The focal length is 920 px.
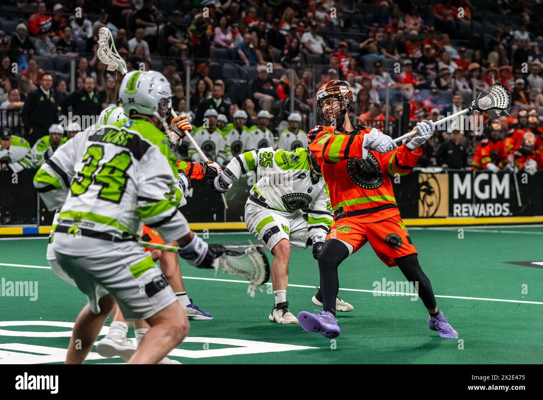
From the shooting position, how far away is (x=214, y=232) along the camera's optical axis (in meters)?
16.9

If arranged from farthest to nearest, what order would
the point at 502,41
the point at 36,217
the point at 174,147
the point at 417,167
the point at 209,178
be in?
the point at 502,41, the point at 417,167, the point at 36,217, the point at 209,178, the point at 174,147

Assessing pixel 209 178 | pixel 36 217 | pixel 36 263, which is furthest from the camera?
pixel 36 217

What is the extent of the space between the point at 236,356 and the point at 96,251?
2062 mm

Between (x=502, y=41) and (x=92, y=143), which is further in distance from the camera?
(x=502, y=41)

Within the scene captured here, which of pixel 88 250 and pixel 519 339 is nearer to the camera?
pixel 88 250

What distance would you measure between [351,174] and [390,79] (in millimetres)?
11827

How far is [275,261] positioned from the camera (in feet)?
28.2

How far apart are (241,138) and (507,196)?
6.12m

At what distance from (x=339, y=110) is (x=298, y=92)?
9.79m

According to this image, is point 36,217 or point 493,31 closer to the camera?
point 36,217

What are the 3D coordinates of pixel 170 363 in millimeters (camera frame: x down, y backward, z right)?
(1008, -5704, -625)

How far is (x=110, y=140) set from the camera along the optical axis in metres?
4.94

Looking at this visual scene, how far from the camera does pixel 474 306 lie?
920 centimetres

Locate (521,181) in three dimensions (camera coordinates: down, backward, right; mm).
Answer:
(-379, -19429, 5261)

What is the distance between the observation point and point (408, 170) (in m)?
7.32

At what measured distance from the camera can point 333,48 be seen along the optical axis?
21.6m

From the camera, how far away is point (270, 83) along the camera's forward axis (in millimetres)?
17341

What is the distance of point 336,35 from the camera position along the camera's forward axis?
22.6 m

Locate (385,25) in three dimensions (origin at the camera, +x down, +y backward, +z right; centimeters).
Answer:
(-448, -2373, 292)

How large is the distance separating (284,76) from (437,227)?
441 centimetres
